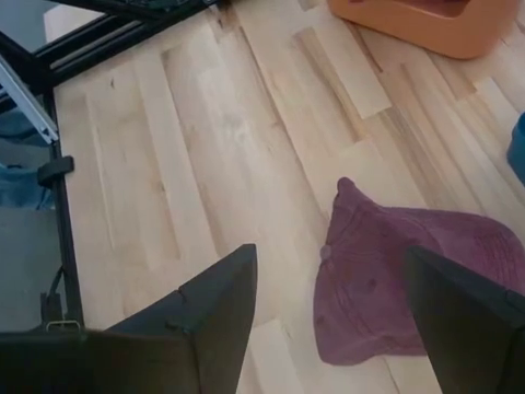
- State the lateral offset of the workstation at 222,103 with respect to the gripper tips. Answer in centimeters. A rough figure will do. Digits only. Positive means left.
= +12
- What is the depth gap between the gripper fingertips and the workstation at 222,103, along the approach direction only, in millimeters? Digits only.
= 423
